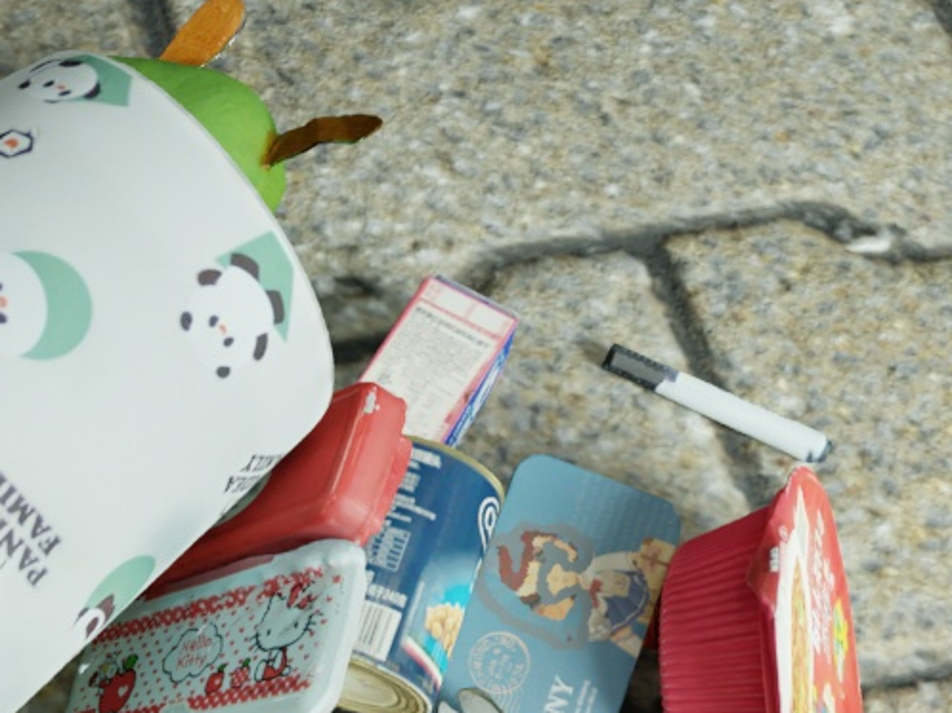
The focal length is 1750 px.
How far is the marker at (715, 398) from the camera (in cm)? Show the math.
Edge pixels: (606, 353), (828, 454)
True size across the line of sight: about 13.2 cm
Apparent size = sqrt((828 - 606)^2 + (454 - 353)^2) = 244 px
Distance = focal length * true size / apparent size = 1750 * 13.2 / 244 = 94.7 cm
